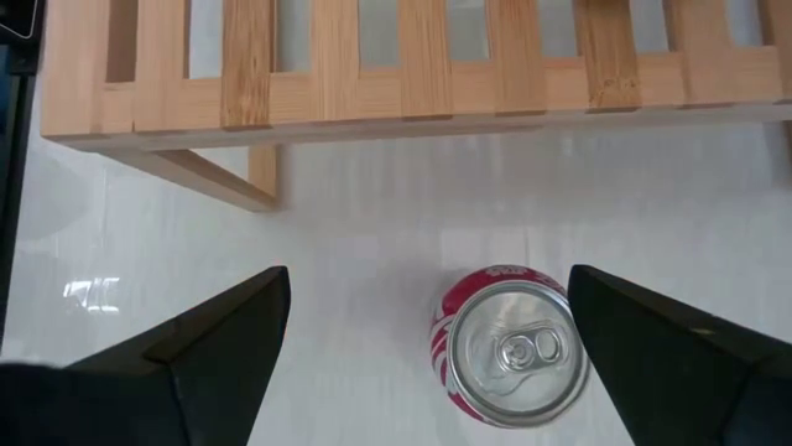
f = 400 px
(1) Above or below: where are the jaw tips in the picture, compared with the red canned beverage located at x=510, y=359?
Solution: Above.
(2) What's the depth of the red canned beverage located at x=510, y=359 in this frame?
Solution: Around 150 millimeters.
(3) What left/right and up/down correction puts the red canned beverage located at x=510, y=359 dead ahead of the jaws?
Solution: Right by 33 millimeters / down by 45 millimeters.
